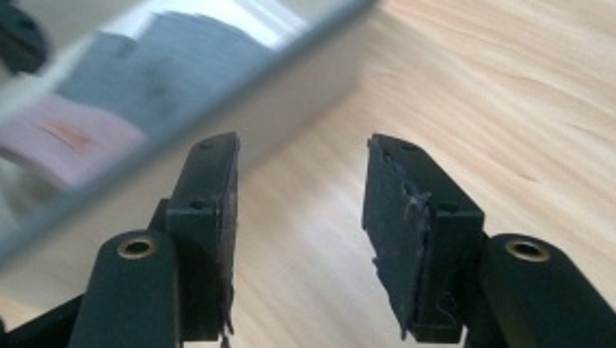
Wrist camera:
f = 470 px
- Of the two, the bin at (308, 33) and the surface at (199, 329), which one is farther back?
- the bin at (308, 33)
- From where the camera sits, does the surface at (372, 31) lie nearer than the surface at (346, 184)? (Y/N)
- N
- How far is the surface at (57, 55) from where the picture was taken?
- 0.322 m
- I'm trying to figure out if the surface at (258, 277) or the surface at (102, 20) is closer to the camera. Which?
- the surface at (258, 277)
